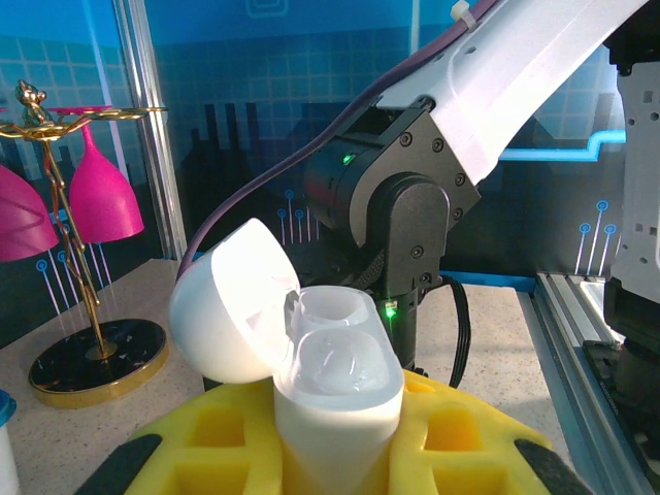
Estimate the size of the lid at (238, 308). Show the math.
Physical size: about 2.4 cm
Edge pixels: (200, 257), (281, 365)
Size in pixels = sqrt((281 - 200)^2 + (365 - 257)^2) = 135 px
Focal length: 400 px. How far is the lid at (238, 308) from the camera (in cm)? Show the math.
Distance from the camera = focal length * physical size / size in pixels = 400 * 2.4 / 135 = 7.1 cm
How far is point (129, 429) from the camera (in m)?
0.409
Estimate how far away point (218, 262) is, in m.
0.073
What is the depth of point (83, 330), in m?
0.550
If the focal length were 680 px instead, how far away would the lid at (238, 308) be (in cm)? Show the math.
Distance from the camera = focal length * physical size / size in pixels = 680 * 2.4 / 135 = 12.1 cm
